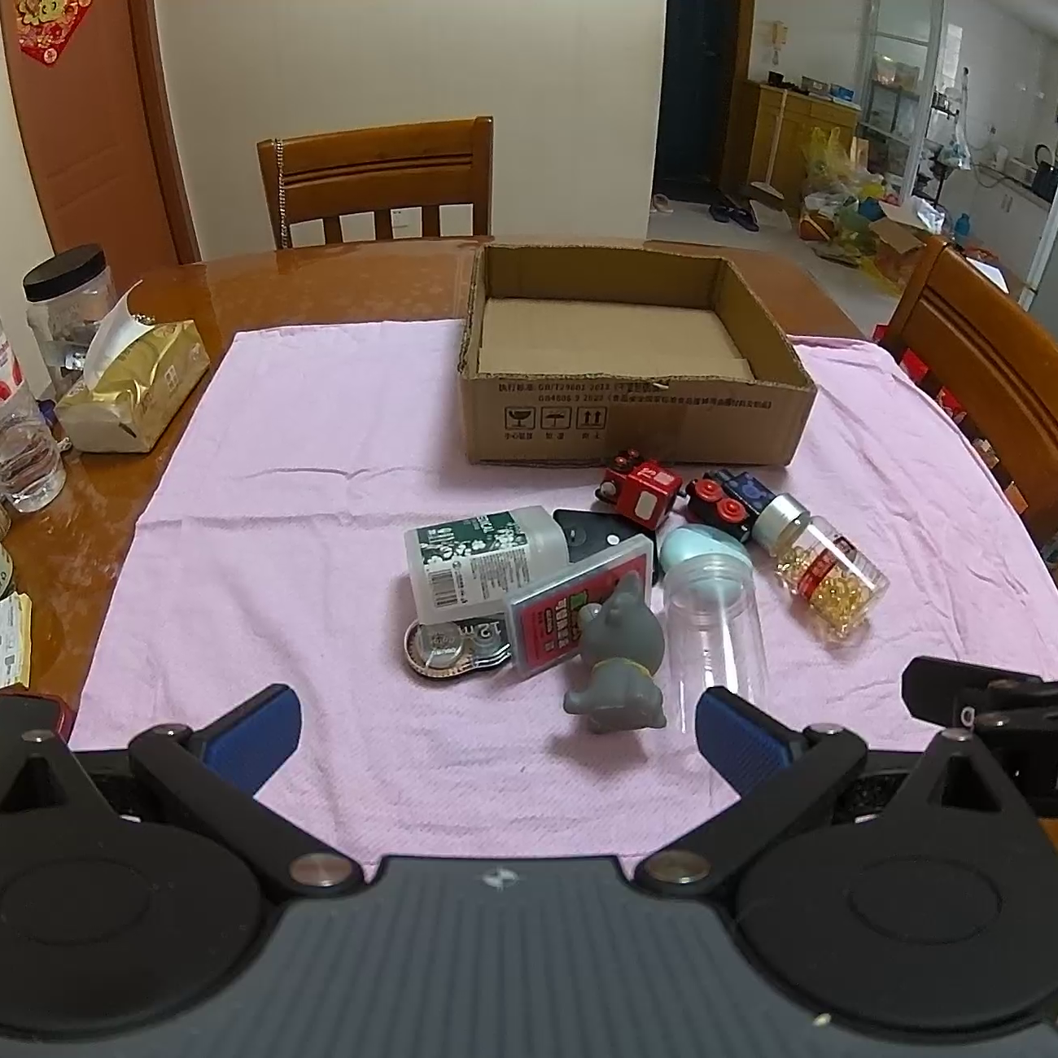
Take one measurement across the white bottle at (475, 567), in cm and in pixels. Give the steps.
Physical span ≈ 8.2 cm
Opposite edges: (411, 580), (567, 549)
Span in the image = √((567 - 411)² + (580 - 549)²) = 159 px
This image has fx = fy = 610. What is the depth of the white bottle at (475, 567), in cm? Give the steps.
Distance from the camera = focal length · physical span / span in the image = 610 · 8.2 / 159 = 31.5 cm
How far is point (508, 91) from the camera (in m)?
1.662
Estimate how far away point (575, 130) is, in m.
1.782
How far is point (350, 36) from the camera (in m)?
1.460
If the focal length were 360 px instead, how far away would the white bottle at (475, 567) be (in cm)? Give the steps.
Distance from the camera = focal length · physical span / span in the image = 360 · 8.2 / 159 = 18.6 cm
